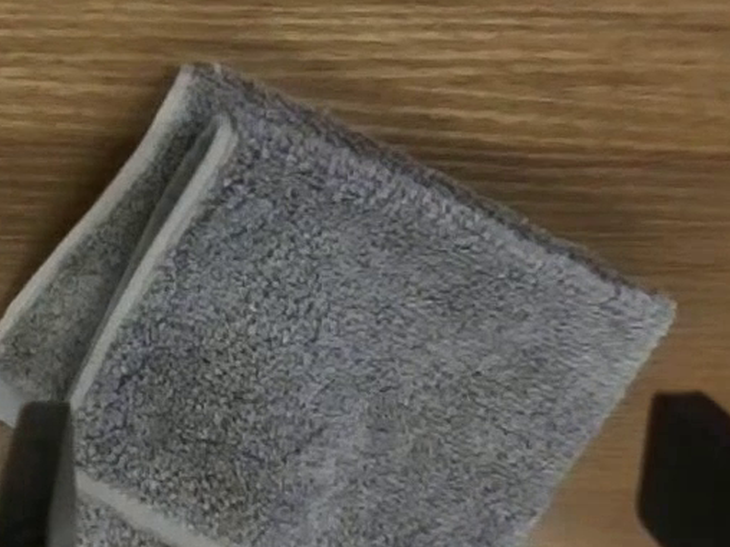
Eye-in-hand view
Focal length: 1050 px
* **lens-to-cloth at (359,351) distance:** 34 cm.
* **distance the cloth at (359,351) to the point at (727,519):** 20 cm.
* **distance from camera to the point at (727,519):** 15 cm.
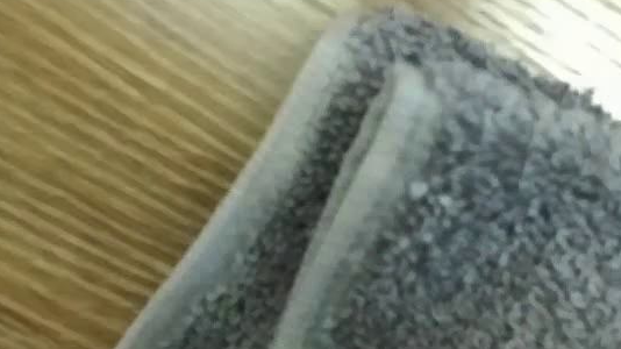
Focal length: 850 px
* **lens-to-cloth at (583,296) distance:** 14 cm.
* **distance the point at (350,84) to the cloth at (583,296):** 5 cm.
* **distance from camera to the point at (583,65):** 16 cm.
